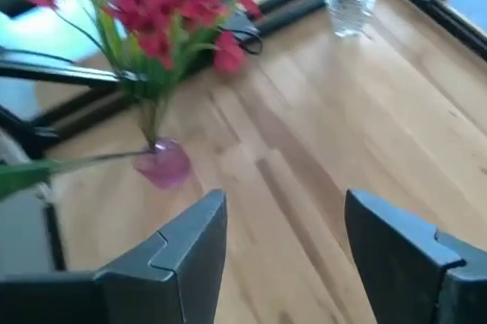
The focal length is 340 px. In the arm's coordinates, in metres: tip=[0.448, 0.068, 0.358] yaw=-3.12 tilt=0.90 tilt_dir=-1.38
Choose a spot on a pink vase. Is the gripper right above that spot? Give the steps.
Pink vase: pixel (164, 165)
Where the gripper would land: (334, 304)
Error right in the picture: about -0.216 m
Error up in the picture: about 0.178 m
Picture right, in the arm's axes = (cos(yaw), sin(yaw)) = (cos(-3.12), sin(-3.12)) = (-1.000, -0.022)
Picture up, in the arm's axes = (-sin(yaw), cos(yaw)) = (0.022, -1.000)
Move = error right * picture right + error up * picture up = -0.216 * (-1.000, -0.022) + 0.178 * (0.022, -1.000) = (0.220, -0.173) m
New position = tip + move = (0.448, 0.068) + (0.220, -0.173) = (0.668, -0.105) m
Distance to move = sqrt(0.220^2 + (-0.173)^2) = 0.280 m
Lined up (within 0.02 m)? 0.280 >= 0.02, so no
